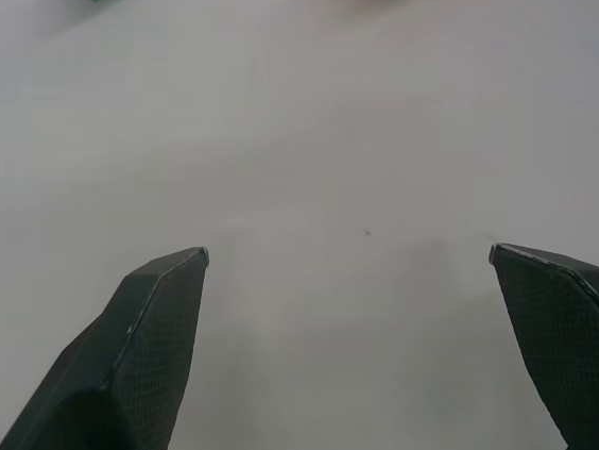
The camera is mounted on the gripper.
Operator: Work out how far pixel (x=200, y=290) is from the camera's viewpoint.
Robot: Maybe 0.095 metres.
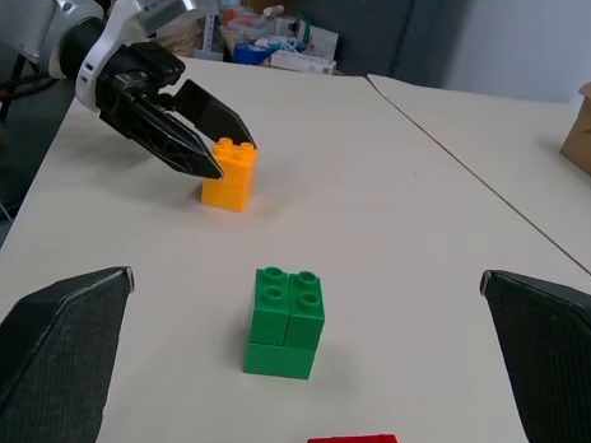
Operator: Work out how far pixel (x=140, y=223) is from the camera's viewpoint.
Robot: Maybe 0.307 metres.
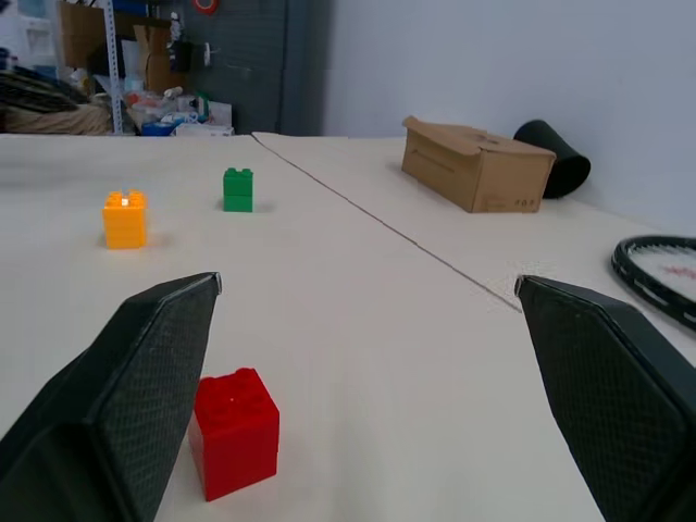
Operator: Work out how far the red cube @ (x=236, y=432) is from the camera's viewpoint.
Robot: Maybe 0.158 metres.
